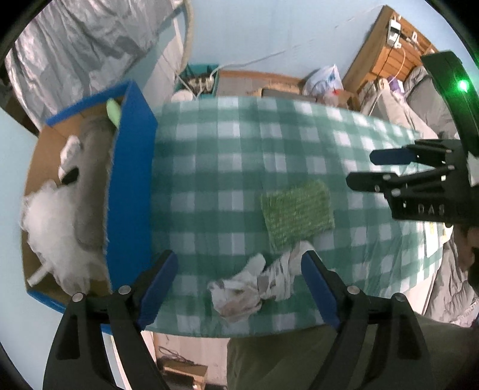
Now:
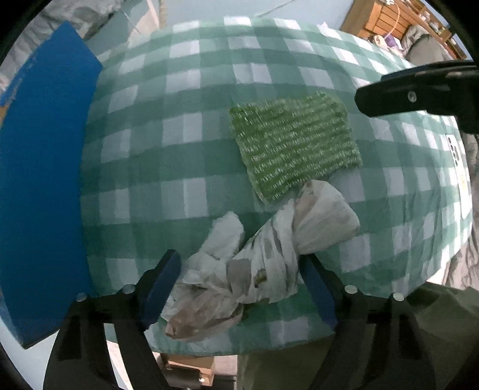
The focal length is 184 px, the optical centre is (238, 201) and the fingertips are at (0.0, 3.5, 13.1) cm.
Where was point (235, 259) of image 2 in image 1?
[261, 276]
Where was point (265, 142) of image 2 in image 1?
[279, 217]
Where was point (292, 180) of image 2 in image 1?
[292, 238]
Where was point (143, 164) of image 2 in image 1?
[205, 219]
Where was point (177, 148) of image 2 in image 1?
[228, 213]
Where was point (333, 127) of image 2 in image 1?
[319, 207]
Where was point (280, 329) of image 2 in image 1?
[278, 321]
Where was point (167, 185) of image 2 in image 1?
[221, 234]
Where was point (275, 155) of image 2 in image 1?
[283, 225]
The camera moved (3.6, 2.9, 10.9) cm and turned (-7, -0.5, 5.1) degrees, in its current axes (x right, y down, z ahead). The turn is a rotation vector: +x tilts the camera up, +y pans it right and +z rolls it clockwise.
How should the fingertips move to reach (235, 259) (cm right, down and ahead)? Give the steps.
Match in image 1: (261, 276)
Lens distortion: too large to triangulate
Estimated depth ≈ 9.4 cm
Right of the camera ≈ -0.2 cm
Down from the camera ≈ 3.1 cm
From the fingertips = (right, down, depth) − fingertips = (-0.2, 3.1, 9.4) − (0.0, 3.5, 13.1) = (-0.2, -0.4, -3.7) cm
Is that point where the fingertips would close? maybe
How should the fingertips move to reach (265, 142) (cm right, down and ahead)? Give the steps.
Match in image 1: (279, 217)
Lens distortion: too large to triangulate
Estimated depth ≈ 12.5 cm
Right of the camera ≈ 2.0 cm
Down from the camera ≈ -4.2 cm
From the fingertips = (right, down, depth) − fingertips = (2.0, -4.2, 12.5) − (0.0, 3.5, 13.1) = (2.0, -7.7, -0.6) cm
Is that point where the fingertips would close? no
